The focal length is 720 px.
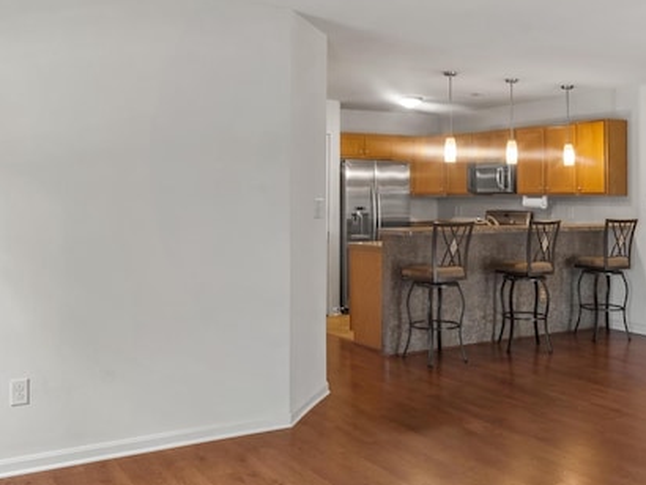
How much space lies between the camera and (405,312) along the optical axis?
6305 mm

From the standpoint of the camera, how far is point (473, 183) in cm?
867

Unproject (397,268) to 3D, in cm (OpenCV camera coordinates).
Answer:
(66, 23, 624)

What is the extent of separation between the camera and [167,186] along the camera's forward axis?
397cm

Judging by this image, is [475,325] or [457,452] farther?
[475,325]

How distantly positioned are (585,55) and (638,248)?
2.40 m

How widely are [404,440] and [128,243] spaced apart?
1.84m

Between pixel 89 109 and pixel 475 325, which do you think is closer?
pixel 89 109

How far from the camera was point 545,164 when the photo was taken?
770 cm

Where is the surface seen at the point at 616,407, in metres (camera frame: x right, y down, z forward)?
(1.89, 1.06, 4.51)

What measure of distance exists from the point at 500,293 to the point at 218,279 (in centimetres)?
354

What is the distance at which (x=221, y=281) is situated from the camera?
13.5 ft

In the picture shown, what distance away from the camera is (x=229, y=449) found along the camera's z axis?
12.8ft

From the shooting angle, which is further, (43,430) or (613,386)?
(613,386)

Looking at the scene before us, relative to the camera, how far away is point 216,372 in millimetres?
4113

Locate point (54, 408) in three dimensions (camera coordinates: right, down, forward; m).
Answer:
(-1.34, 0.84, 3.73)

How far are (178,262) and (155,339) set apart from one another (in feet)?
1.42

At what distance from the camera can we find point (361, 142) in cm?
871

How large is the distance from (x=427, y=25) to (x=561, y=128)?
11.3 ft

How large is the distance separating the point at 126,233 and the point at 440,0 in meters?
2.15

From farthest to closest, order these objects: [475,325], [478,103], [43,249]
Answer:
[478,103]
[475,325]
[43,249]

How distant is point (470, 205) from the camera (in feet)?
30.3

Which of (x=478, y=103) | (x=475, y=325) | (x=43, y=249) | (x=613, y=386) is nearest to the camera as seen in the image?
(x=43, y=249)
